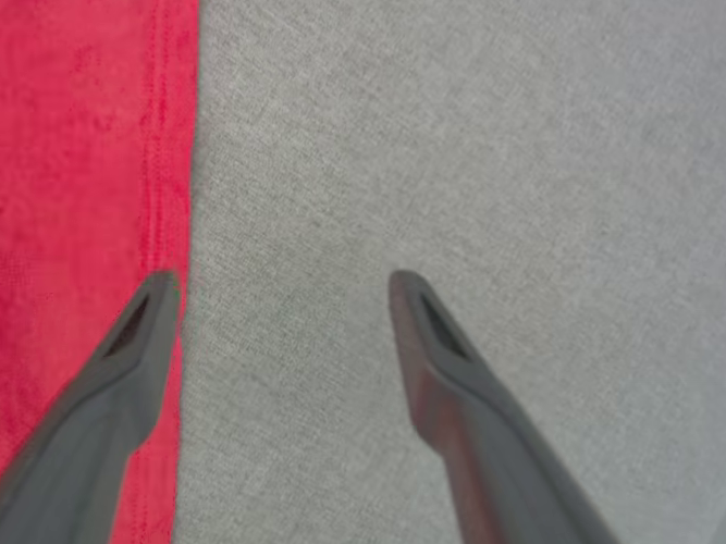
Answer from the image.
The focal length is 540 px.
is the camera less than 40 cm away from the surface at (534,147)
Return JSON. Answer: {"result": true}
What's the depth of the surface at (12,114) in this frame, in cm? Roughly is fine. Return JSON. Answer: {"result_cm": 19}
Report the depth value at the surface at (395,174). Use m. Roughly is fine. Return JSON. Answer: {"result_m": 0.24}
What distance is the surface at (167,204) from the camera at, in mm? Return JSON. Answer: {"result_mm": 210}
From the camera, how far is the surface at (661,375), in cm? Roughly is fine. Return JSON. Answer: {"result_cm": 29}
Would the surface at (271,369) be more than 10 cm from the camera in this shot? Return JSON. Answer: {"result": true}
